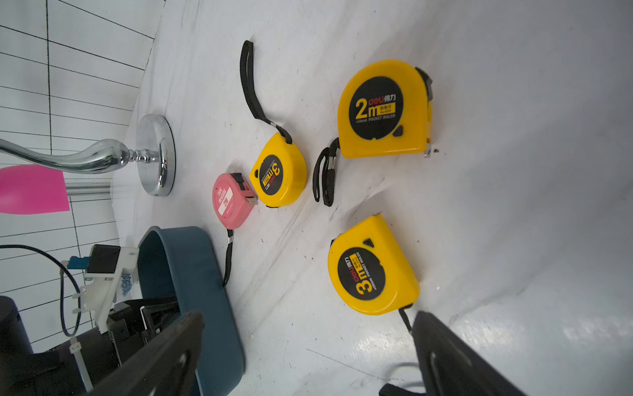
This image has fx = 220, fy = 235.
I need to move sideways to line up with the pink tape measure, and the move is 8.7 centimeters left.
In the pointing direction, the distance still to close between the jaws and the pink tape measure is 16.8 centimeters.
